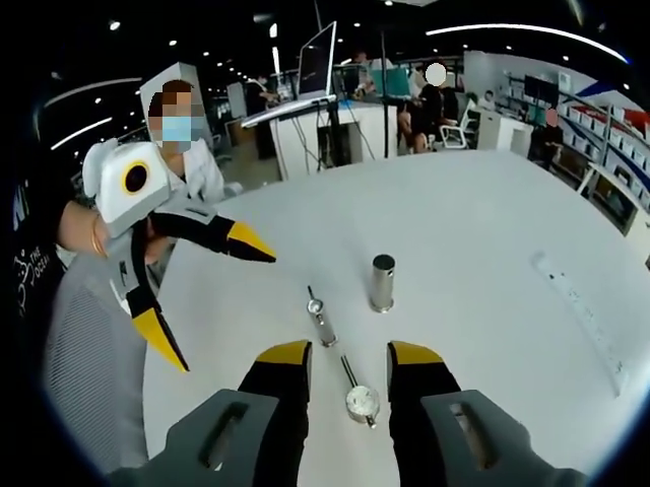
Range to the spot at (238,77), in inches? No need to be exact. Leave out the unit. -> 112
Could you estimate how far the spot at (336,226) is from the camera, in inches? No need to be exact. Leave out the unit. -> 13
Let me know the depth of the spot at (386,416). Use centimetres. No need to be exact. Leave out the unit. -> 14
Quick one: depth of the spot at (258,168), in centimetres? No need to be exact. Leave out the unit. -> 285
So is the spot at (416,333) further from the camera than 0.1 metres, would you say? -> Yes.
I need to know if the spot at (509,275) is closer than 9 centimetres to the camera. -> No.
